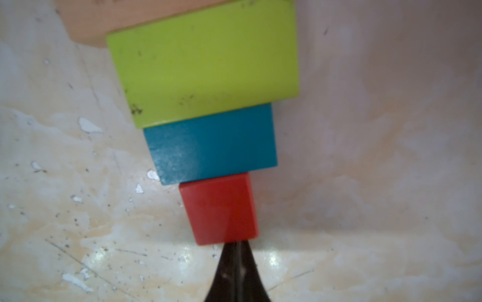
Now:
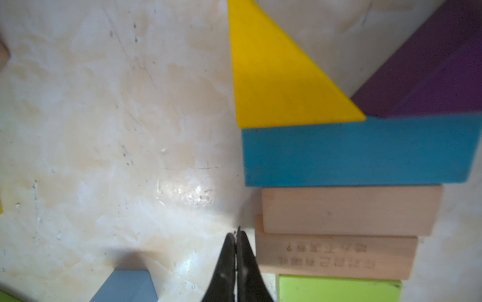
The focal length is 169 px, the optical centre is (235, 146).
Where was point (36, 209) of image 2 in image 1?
out of view
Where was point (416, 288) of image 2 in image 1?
[342, 27]
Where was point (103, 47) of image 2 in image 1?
out of view
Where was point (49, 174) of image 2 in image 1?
out of view
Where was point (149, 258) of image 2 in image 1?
out of view
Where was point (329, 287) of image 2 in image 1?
out of view
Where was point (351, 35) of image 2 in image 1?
out of view
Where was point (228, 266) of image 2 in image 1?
on the gripper
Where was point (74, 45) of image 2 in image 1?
out of view
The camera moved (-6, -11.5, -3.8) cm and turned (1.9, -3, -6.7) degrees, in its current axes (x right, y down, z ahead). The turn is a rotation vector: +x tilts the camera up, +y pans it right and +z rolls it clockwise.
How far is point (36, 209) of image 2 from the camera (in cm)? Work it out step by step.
In image 1: out of view, so can't triangulate
Depth ≈ 12.0 cm
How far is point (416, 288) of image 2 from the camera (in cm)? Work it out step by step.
In image 1: (342, 27)
Lens distortion: small, but non-square pixels can throw off triangulation
Depth ≈ 10.2 cm
